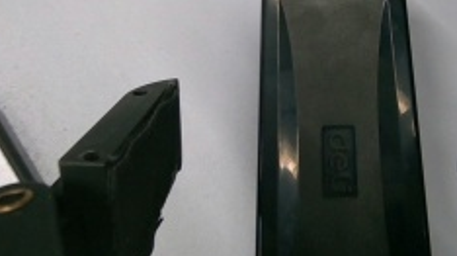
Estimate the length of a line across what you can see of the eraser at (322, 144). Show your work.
Physical span ≈ 4.7 cm
Endpoints: (260, 144), (418, 144)
Span in pixels = 418 - 260 = 158 px
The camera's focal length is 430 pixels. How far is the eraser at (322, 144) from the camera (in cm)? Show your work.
Distance from the camera = focal length × physical span / span in pixels = 430 × 4.7 / 158 = 12.8 cm
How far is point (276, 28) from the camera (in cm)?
13.9
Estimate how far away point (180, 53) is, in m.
0.17
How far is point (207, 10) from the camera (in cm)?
17.6
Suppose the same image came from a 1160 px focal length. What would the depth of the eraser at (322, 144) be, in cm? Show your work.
Distance from the camera = focal length × physical span / span in pixels = 1160 × 4.7 / 158 = 34.5 cm
